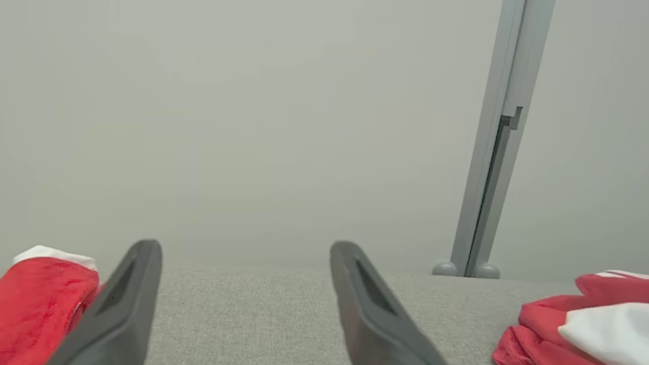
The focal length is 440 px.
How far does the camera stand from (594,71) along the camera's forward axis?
2.272 ft

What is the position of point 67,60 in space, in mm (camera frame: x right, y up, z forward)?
(-395, 192, 648)

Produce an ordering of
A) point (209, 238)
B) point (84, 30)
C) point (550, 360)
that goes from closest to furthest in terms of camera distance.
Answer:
point (550, 360)
point (84, 30)
point (209, 238)

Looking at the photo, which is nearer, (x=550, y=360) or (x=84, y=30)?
(x=550, y=360)

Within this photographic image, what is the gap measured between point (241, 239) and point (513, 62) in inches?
19.42

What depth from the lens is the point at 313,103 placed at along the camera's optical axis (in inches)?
27.05

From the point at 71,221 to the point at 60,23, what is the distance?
32.8cm

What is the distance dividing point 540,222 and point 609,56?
25.8 centimetres

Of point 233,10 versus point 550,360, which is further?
point 233,10

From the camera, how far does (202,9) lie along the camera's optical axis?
64.0 centimetres

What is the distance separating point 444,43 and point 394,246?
0.320 meters

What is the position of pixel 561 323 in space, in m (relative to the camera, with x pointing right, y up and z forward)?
(0.158, -0.096, 0.312)

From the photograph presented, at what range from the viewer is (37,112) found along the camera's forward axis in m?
0.668

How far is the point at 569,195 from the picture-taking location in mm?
749

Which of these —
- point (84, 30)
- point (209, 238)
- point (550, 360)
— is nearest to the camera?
point (550, 360)

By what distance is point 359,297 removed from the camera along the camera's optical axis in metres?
0.085

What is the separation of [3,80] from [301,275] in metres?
0.585

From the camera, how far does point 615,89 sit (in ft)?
2.302

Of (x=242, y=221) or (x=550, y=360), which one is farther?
(x=242, y=221)

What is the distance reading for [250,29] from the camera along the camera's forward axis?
651 mm

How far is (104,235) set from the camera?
739 millimetres

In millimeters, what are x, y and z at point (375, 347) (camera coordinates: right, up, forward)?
(9, -29, 76)

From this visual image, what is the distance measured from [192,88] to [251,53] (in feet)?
0.340
